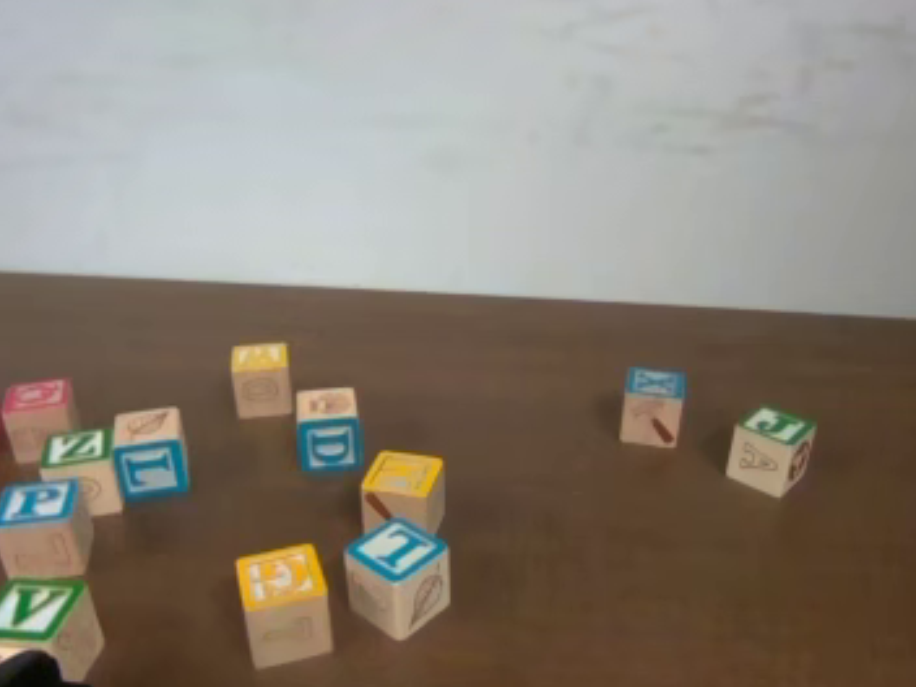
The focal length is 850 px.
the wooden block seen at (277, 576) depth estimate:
32 cm
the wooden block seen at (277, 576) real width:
3 cm
